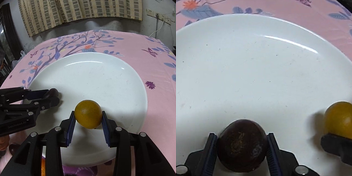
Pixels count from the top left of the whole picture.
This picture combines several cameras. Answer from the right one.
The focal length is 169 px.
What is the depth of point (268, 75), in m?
0.182
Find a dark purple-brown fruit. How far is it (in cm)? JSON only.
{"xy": [242, 148], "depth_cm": 10.5}
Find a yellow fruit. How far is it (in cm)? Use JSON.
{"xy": [342, 120], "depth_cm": 11.8}
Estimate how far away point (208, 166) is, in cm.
8.8
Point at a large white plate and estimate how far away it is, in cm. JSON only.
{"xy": [243, 70], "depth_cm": 17.9}
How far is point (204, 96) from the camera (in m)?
0.154
